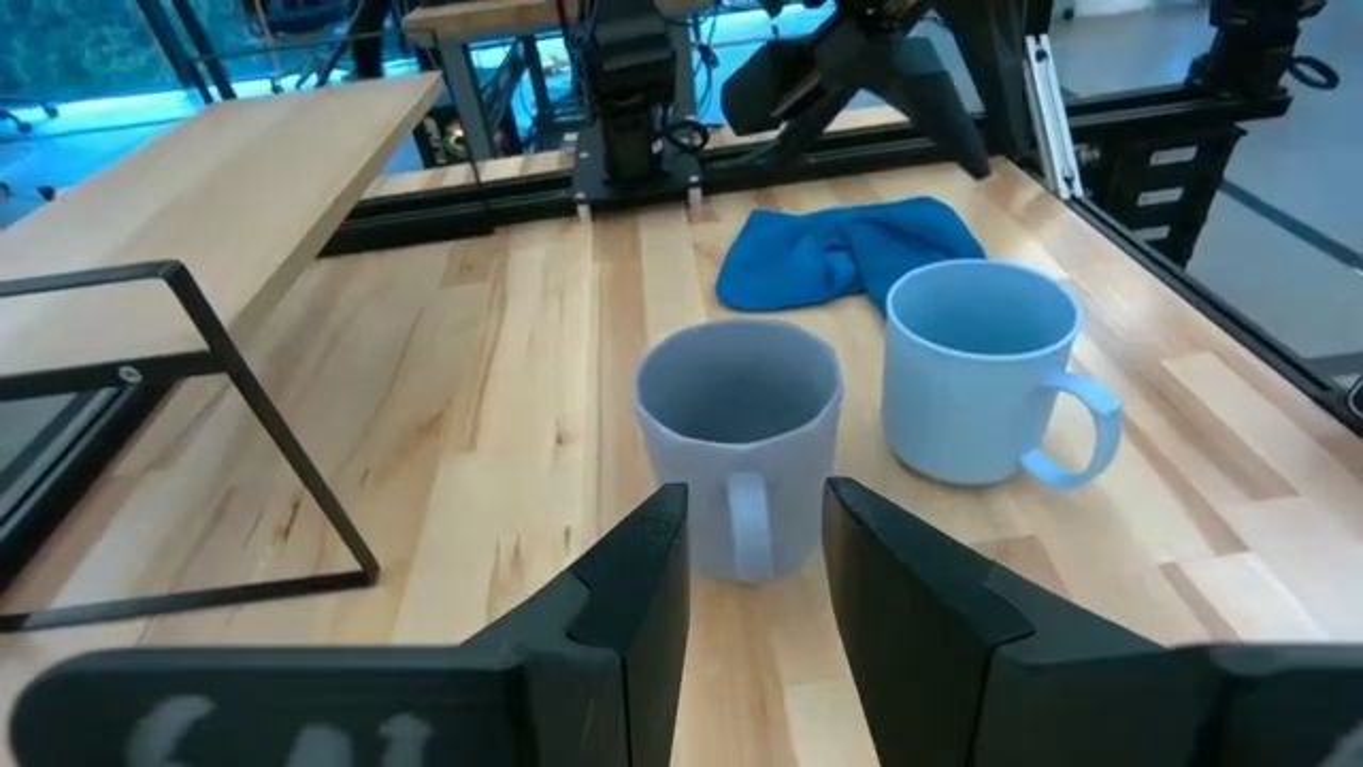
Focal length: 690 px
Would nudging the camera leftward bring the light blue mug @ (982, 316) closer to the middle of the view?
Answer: no
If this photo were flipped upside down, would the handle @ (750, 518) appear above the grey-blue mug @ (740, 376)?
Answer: yes
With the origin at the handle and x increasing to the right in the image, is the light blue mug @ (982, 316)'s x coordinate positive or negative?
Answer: positive
